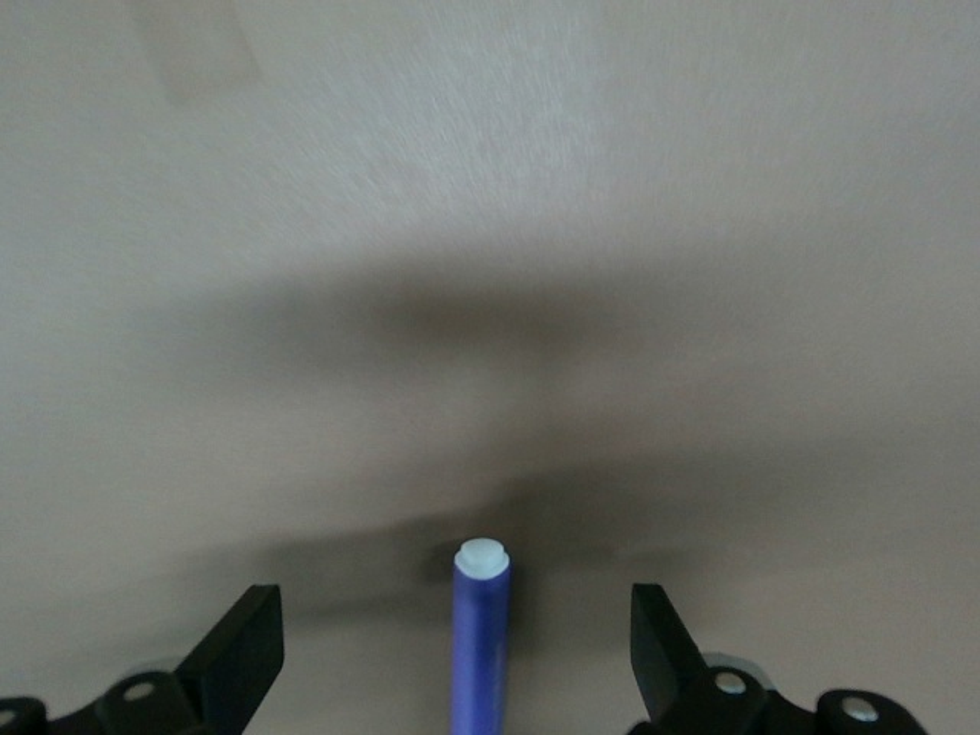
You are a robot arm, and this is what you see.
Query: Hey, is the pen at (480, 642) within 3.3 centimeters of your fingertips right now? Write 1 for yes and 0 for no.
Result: 1
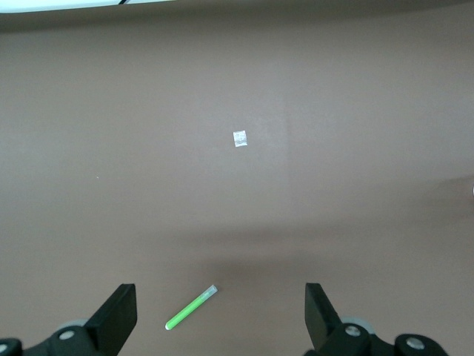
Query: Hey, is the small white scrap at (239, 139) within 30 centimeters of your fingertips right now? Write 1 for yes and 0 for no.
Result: 0
